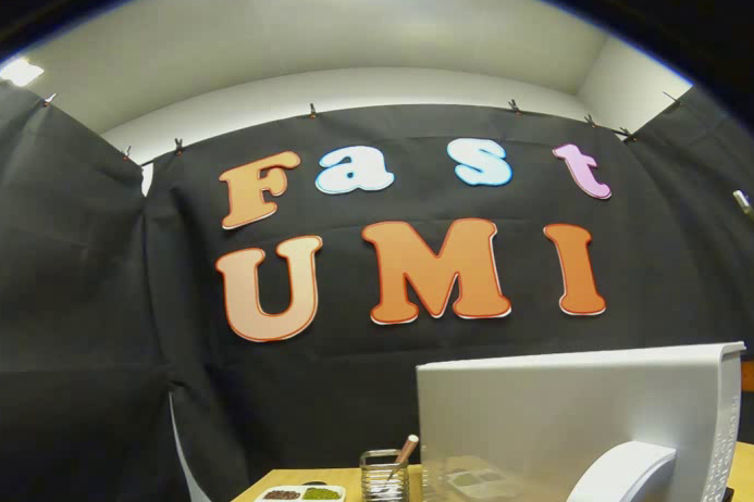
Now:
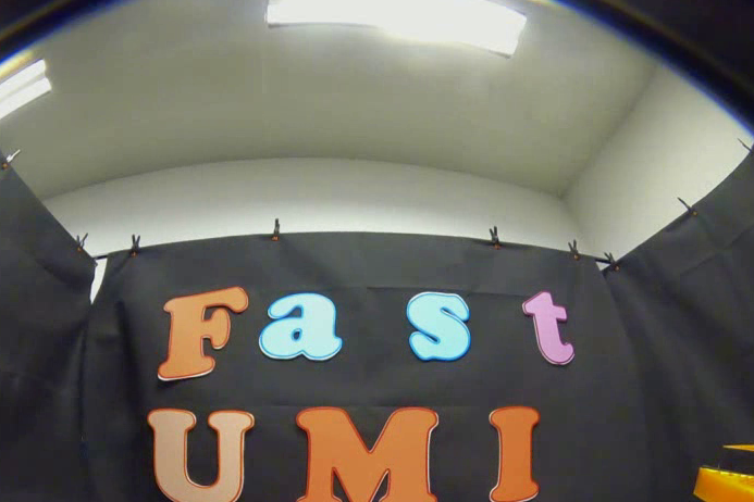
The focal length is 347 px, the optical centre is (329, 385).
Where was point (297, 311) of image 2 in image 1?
[347, 159]
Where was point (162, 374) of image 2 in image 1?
[226, 224]
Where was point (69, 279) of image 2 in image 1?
[121, 179]
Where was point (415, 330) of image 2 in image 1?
[458, 164]
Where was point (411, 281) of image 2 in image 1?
[447, 132]
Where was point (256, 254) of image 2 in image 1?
[297, 129]
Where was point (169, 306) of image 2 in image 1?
[224, 177]
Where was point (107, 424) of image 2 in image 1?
[173, 288]
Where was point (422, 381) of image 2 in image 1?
[474, 201]
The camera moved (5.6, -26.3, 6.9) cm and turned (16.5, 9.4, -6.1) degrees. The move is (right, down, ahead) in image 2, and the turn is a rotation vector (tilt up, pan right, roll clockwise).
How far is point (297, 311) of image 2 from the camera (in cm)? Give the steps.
Same point in image 1: (347, 159)
Lens distortion: too large to triangulate
Depth ~ 95.6 cm
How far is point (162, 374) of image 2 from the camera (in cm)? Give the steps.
Same point in image 1: (226, 224)
Lens distortion: too large to triangulate
Depth ~ 89.3 cm
